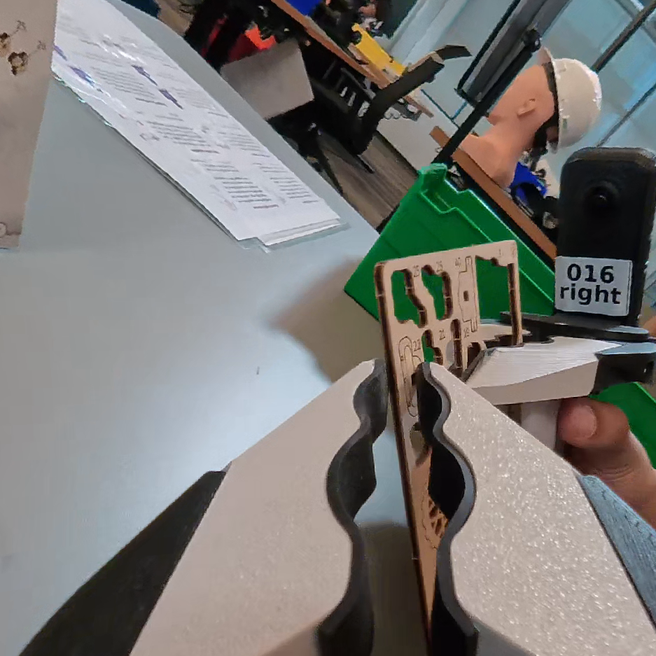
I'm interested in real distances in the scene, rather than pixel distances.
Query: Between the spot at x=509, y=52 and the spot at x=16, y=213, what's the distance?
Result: Straight-line distance, the spot at x=509, y=52 to the spot at x=16, y=213: 1204 millimeters.
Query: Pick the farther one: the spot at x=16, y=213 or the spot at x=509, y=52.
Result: Of the spot at x=16, y=213 and the spot at x=509, y=52, the more distant from the viewpoint is the spot at x=509, y=52.
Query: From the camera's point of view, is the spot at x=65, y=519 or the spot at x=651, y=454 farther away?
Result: Comparing how far the spot at x=651, y=454 and the spot at x=65, y=519 are from the camera, the farther is the spot at x=651, y=454.
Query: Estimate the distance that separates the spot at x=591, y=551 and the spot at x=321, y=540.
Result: The actual distance between the spot at x=591, y=551 and the spot at x=321, y=540 is close to 39 millimeters.
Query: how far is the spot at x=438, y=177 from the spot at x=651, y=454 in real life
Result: The Euclidean distance from the spot at x=651, y=454 to the spot at x=438, y=177 measures 319 millimeters.
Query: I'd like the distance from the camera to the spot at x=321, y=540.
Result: Along the camera's viewing axis, the spot at x=321, y=540 is 79 millimeters out.
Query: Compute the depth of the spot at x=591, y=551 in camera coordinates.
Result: The estimated depth of the spot at x=591, y=551 from the camera is 71 millimeters.
